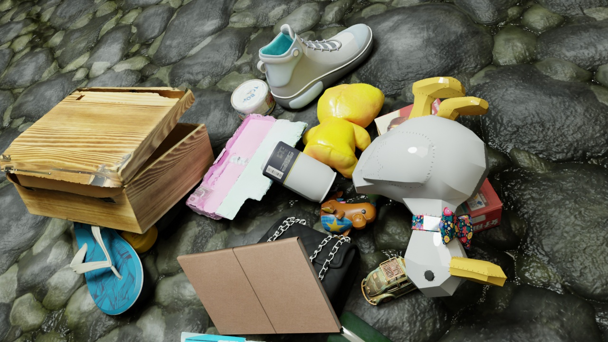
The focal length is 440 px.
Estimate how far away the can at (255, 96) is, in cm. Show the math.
Endpoints: (232, 107), (269, 90)
Physical span ≈ 8.5 cm
Span in pixels = √((269 - 232)² + (107 - 90)²) = 41 px
Depth = focal length × physical span / span in pixels = 440 × 8.5 / 41 = 91.2 cm
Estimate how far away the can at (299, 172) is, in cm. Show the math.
Endpoints: (267, 156), (329, 189)
Physical span ≈ 11.6 cm
Span in pixels = √((329 - 267)² + (189 - 156)²) = 70 px
Depth = focal length × physical span / span in pixels = 440 × 11.6 / 70 = 72.9 cm
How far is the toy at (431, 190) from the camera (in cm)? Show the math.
Endpoints: (418, 80), (440, 297)
Physical span ≈ 28.6 cm
Span in pixels = √((440 - 418)² + (297 - 80)²) = 218 px
Depth = focal length × physical span / span in pixels = 440 × 28.6 / 218 = 57.7 cm
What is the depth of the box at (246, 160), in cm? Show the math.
Endpoints: (281, 119), (212, 218)
Physical span ≈ 22.3 cm
Span in pixels = √((281 - 212)² + (218 - 119)²) = 121 px
Depth = focal length × physical span / span in pixels = 440 × 22.3 / 121 = 81.1 cm
